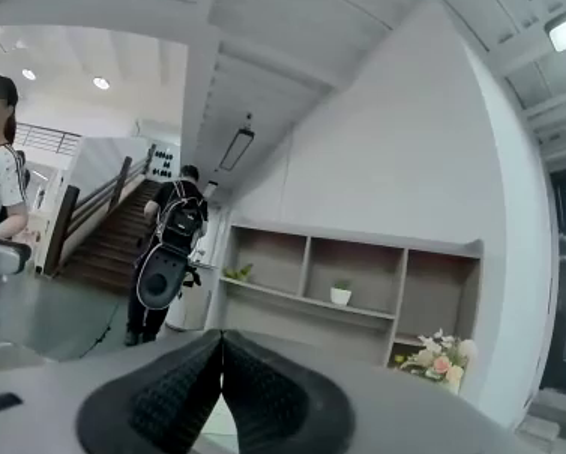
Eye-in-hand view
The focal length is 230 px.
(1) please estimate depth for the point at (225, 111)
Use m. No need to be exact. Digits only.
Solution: 2.5
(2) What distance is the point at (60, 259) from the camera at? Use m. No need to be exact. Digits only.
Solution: 2.1
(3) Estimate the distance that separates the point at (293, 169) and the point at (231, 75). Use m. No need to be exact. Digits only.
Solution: 1.2
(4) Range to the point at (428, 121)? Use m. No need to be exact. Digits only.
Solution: 1.0
